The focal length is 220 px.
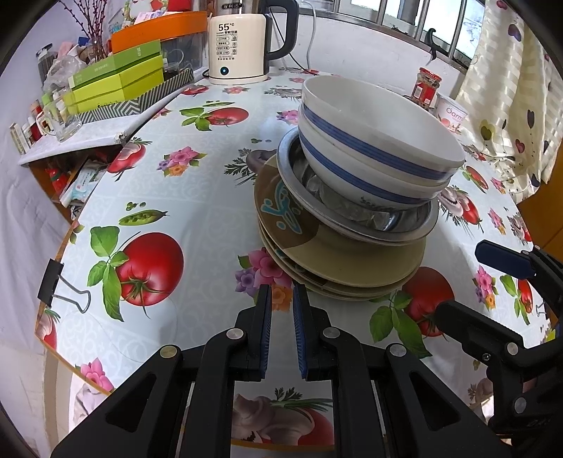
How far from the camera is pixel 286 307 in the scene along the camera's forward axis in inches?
5.78

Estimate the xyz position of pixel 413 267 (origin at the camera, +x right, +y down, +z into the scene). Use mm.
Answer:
(97, 22, 135)

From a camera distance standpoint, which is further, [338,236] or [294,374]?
[338,236]

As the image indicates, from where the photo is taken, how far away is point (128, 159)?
0.740 ft

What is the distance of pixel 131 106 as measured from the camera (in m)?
0.297

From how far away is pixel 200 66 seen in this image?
523 millimetres

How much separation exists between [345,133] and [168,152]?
0.236m

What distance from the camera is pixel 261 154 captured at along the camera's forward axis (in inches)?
9.33

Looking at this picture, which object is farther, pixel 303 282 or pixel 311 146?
pixel 303 282

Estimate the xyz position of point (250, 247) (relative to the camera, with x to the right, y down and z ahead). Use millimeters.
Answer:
(-24, 9, 171)

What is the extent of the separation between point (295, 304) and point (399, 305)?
0.103 metres

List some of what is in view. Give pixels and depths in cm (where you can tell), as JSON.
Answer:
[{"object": "steel bowl", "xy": [387, 222], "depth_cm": 12.4}, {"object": "binder clip", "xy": [53, 282]}, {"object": "cream kettle", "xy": [239, 46]}, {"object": "curtain", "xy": [510, 88]}]

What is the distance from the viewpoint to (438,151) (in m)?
0.114

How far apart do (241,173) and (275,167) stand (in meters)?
0.056

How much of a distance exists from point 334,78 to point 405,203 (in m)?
0.104

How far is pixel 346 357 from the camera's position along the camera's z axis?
2.52 inches

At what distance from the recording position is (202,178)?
0.692 ft

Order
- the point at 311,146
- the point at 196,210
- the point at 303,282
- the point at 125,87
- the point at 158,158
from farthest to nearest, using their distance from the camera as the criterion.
the point at 125,87
the point at 158,158
the point at 196,210
the point at 303,282
the point at 311,146
